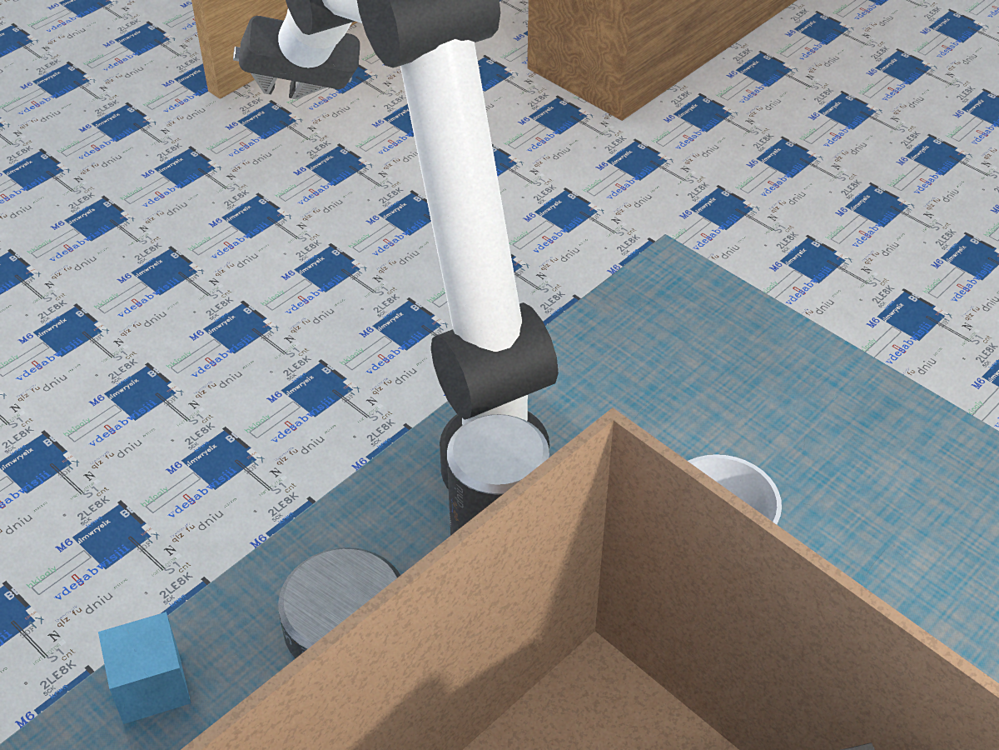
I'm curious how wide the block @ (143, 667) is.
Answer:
Approximately 1.8 in.
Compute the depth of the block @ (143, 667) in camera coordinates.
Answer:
Maybe 35.0 in.
